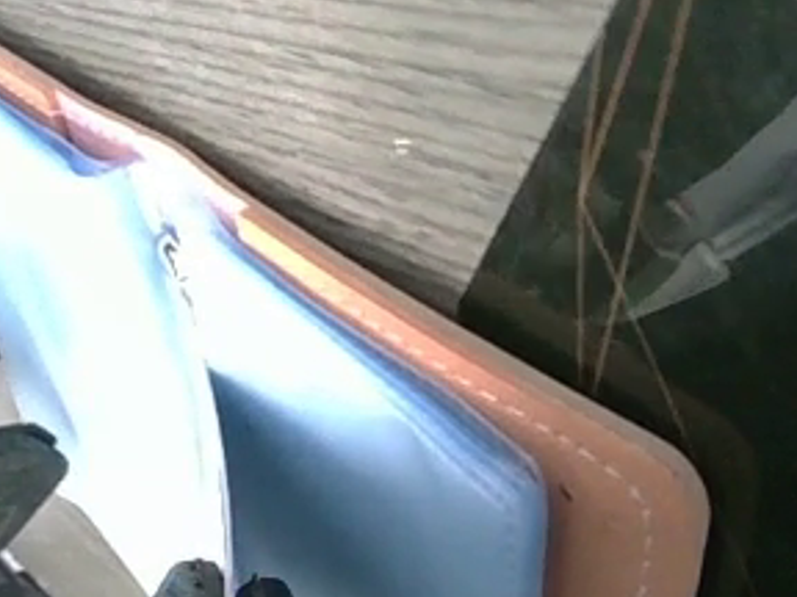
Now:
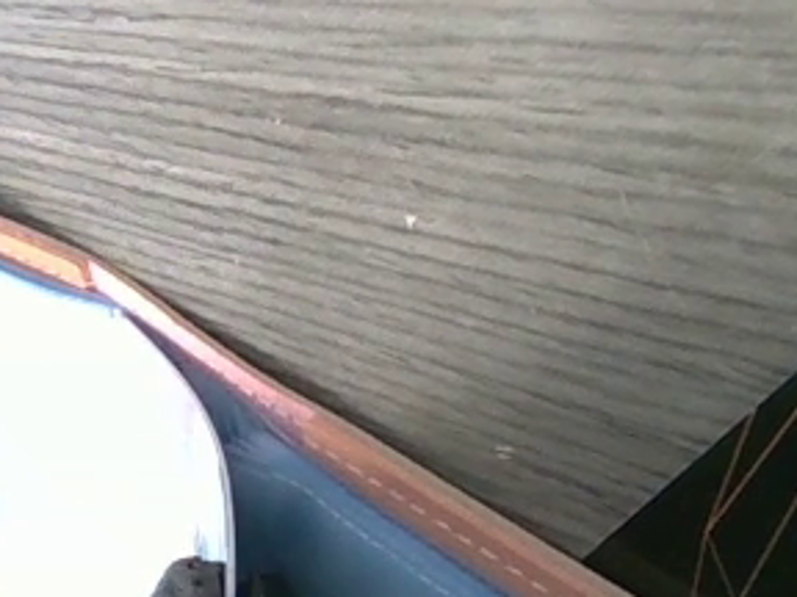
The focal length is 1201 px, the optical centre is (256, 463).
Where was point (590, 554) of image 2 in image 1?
[487, 251]
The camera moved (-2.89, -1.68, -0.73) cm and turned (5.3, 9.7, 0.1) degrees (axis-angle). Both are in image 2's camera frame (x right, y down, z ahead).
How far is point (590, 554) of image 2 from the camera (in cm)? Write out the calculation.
Same point in image 1: (487, 251)
Lens distortion: small
Without the rotation = (487, 251) rotated by (-5.3, -9.7, -0.1) degrees = (279, 367)
Parallax in x = 279 - 590 = -311 px
Pixels from centre = 279 - 256 = 23 px
Depth = (focal length * move right - pixels from centre * move ahead) / parallax = (1201 * (-2.89) - 23 * (-0.73)) / (-311) = (-3470.89 - (-16.79)) / (-311) = -3454.1 / (-311) = 11.1 cm
